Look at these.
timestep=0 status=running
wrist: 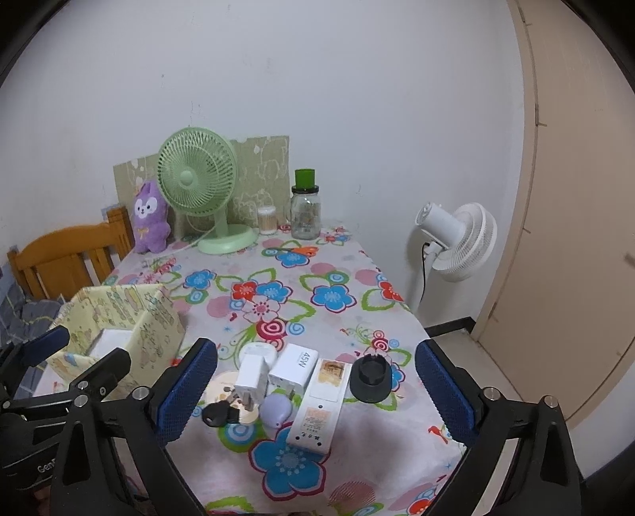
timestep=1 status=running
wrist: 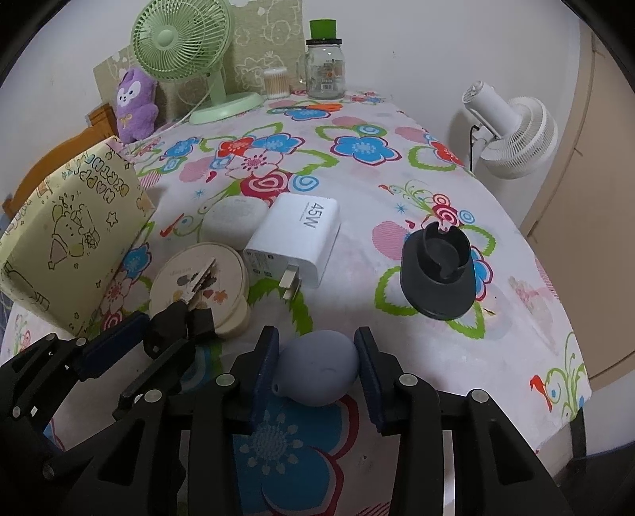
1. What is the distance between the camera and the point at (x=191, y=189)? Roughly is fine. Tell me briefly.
Maybe 23 centimeters.
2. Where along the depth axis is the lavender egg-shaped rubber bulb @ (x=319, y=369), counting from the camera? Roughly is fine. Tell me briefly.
10 centimeters from the camera.
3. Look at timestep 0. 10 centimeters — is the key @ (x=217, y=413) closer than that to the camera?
No
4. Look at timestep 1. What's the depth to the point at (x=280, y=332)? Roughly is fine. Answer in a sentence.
It's about 13 centimeters away.
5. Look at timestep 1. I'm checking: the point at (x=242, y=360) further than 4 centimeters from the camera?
Yes
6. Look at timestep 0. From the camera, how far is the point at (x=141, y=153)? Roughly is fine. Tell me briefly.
Estimated at 55 centimeters.
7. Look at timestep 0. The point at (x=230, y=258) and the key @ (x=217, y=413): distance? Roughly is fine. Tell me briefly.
Best guess: 41 centimeters.
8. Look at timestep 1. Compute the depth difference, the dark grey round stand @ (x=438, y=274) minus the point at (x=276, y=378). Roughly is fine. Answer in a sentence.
My estimate is 3 centimeters.
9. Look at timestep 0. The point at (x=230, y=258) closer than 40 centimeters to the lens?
No
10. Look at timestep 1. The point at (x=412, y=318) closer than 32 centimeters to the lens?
Yes
